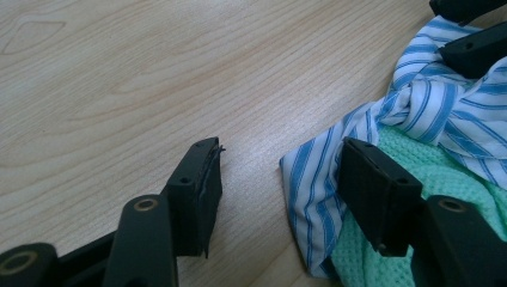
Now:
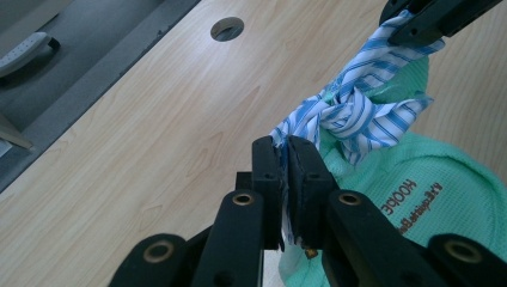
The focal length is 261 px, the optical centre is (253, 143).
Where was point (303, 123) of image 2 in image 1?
moved
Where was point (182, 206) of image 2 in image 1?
[107, 35]
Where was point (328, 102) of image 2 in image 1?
moved
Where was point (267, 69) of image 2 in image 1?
out of view
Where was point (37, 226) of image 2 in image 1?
out of view
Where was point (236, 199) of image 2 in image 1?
on the gripper
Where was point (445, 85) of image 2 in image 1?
out of view
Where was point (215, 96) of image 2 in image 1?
out of view
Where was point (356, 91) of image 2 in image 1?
moved
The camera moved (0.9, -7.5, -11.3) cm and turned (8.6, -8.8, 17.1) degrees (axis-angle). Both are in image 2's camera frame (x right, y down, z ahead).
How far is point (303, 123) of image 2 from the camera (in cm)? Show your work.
Match in image 1: it moved, so can't triangulate
Estimated depth ≈ 9.6 cm
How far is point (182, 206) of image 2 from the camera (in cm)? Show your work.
Match in image 1: (107, 35)
Lens distortion: small
Without the rotation = (107, 35) rotated by (-8.6, 8.8, -17.1) degrees = (143, 120)
Disparity in y = 120 − 206 = -86 px
Pixels from centre = 120 − 143 = -23 px
Depth = (focal length × move down − pixels from centre × move ahead) ÷ disparity = (261 × (-7.5) − (-23) × (-11.3)) ÷ (-86) = (-1957.5 − 259.9) ÷ (-86) = -2217.4 ÷ (-86) = 25.8 cm
